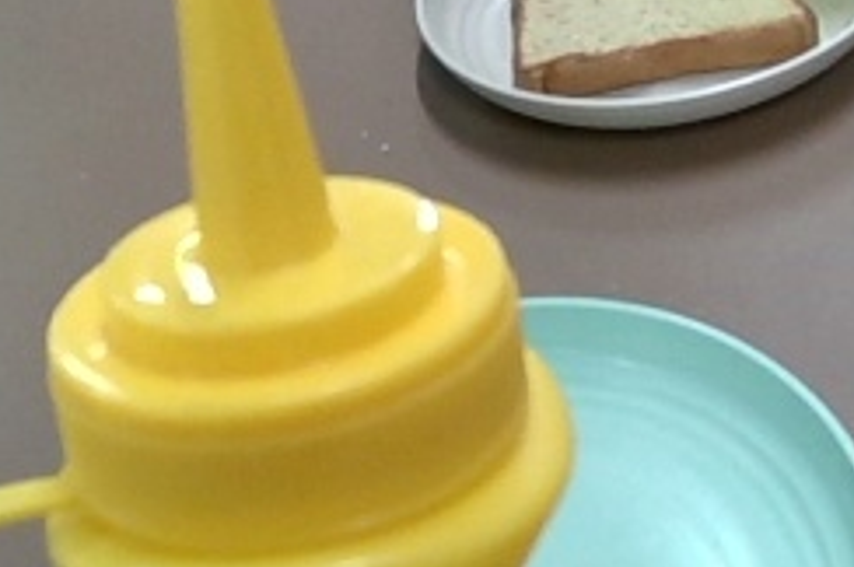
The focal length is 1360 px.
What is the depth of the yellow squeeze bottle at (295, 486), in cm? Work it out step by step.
Physical size ≈ 3.6 cm
Opposite edges: (60, 420), (525, 551)
Size in pixels = √((525 - 60)² + (551 - 420)²) = 483 px
Distance from the camera = focal length × physical size / size in pixels = 1360 × 3.6 / 483 = 10.1 cm
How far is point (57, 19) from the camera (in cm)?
66.6
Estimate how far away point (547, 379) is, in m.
0.110
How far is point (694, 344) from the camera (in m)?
0.388
